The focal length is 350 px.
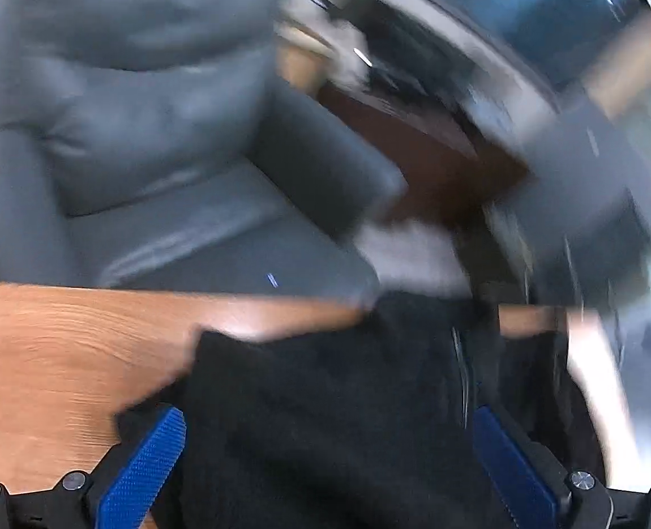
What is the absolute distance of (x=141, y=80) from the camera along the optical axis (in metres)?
0.47

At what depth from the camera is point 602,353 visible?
558 mm

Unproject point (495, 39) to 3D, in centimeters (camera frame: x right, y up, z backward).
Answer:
(75.0, 106.2, -122.0)

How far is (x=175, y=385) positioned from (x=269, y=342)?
0.250 feet

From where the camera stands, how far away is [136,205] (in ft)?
1.92

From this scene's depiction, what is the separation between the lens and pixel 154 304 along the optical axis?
0.738ft

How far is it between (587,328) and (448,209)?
1081 mm

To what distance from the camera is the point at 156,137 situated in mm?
541

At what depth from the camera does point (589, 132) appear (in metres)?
1.42

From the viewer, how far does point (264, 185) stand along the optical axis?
0.76 metres

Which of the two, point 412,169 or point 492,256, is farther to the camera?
point 492,256

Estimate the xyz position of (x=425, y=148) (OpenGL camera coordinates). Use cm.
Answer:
(33.7, 40.5, -111.9)

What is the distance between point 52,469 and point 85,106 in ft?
1.66

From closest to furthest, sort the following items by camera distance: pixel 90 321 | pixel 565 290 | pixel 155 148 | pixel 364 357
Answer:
pixel 90 321
pixel 364 357
pixel 155 148
pixel 565 290

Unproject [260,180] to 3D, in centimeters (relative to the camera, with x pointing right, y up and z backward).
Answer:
(-14.5, 19.0, -76.5)

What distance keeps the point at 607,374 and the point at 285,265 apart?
717 mm

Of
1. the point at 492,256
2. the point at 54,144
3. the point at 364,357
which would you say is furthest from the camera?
the point at 492,256

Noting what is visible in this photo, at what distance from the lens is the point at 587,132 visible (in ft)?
4.71

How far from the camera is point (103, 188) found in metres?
0.51

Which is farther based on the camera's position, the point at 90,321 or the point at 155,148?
the point at 155,148

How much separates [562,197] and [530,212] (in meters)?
0.22

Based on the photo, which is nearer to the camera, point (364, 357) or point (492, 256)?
point (364, 357)

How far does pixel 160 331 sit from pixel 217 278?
1.254ft
